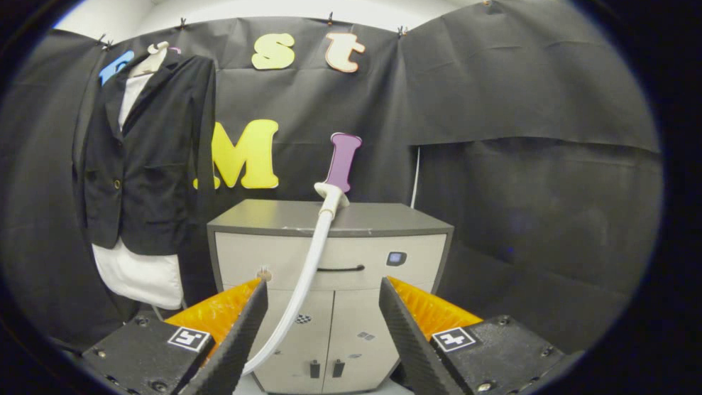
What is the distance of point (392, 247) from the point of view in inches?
17.62

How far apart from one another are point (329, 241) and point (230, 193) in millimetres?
599

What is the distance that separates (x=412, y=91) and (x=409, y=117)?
0.464ft

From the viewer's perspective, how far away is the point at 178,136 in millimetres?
425

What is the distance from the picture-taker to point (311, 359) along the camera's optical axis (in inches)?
18.24

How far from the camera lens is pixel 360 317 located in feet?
1.521

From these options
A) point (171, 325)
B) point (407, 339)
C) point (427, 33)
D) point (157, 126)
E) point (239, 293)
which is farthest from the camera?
point (427, 33)

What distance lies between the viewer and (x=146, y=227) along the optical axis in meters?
0.394

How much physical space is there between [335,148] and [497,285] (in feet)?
2.779

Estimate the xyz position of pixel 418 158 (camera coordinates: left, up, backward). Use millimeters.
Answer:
(-294, 189, -948)

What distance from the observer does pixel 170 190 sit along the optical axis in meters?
0.425

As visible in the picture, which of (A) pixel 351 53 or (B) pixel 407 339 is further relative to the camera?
(A) pixel 351 53

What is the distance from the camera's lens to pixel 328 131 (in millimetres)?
897

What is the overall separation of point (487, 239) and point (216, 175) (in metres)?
1.015

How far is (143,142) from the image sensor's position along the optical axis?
373 millimetres

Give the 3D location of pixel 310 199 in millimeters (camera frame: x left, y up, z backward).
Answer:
(164, -12, -920)

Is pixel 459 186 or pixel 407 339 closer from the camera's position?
pixel 407 339

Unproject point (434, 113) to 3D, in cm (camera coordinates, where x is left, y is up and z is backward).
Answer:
(-32.6, 36.5, -78.2)

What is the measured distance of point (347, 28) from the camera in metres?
0.842

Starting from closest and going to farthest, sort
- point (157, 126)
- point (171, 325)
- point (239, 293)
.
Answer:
point (171, 325)
point (239, 293)
point (157, 126)

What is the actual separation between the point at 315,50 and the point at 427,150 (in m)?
0.728

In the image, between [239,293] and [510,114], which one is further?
[510,114]

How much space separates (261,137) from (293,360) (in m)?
0.897
